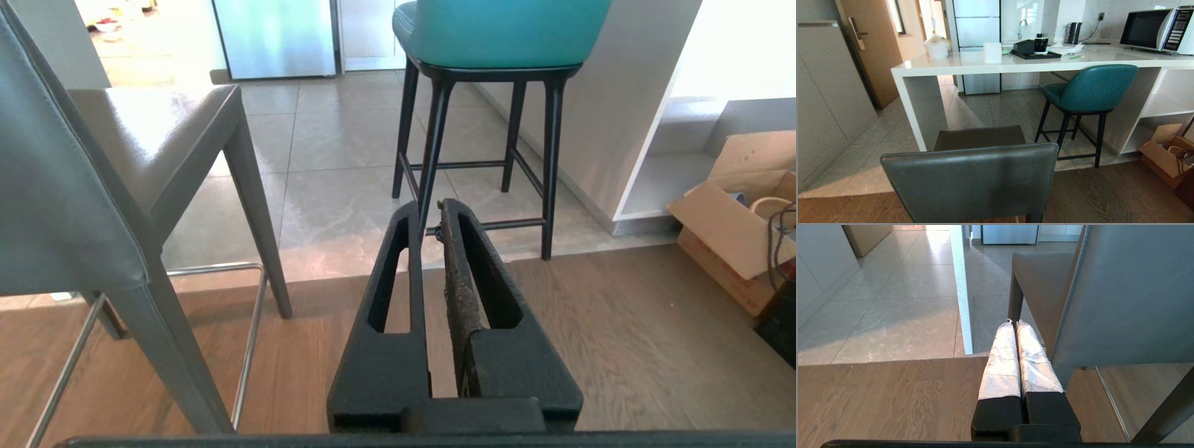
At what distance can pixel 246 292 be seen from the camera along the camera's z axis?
41.60 inches

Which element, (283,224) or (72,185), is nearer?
(72,185)

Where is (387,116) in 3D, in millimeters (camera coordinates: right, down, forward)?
(-69, -537, 1973)

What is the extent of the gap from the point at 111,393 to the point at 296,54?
1.998 meters

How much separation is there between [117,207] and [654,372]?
3.336 ft

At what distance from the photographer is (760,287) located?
3.176 feet

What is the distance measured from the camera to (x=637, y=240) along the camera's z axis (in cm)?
123.6

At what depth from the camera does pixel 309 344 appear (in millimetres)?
934

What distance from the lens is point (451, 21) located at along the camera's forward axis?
2.419 ft

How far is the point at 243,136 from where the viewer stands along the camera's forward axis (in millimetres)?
649

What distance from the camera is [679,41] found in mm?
867

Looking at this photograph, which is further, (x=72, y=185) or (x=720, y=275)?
(x=720, y=275)

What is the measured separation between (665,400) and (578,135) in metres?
0.780

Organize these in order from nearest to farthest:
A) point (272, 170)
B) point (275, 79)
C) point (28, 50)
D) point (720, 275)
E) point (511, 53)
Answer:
point (28, 50)
point (511, 53)
point (720, 275)
point (272, 170)
point (275, 79)

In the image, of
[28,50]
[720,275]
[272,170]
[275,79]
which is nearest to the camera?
[28,50]

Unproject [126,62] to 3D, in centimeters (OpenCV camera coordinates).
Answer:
(-183.5, -108.9, 266.0)

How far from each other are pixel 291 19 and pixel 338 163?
1122 mm

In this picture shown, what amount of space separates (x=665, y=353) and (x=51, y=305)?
1.491 m

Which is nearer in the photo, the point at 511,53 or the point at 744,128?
the point at 511,53

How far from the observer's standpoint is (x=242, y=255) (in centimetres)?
117.3

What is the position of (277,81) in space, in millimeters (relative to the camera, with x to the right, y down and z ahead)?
(-732, -846, 2358)

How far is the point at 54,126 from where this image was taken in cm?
26.4

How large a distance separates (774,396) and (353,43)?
240.5cm
